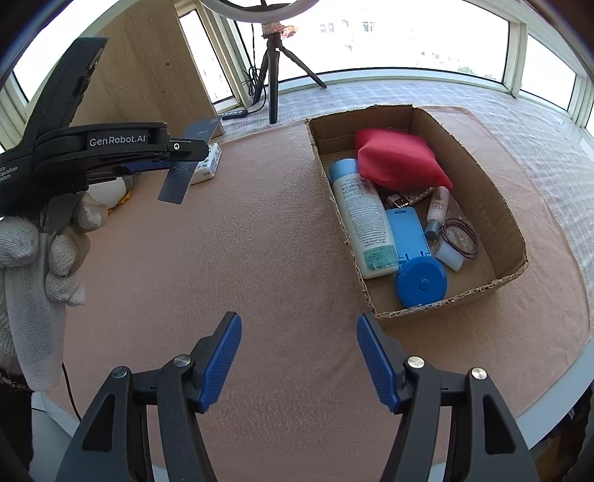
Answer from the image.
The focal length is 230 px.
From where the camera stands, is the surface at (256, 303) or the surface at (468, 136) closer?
the surface at (256, 303)

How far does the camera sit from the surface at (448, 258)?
0.190 metres

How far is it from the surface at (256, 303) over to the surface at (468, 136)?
0.435 metres

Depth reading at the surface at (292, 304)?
0.225 metres

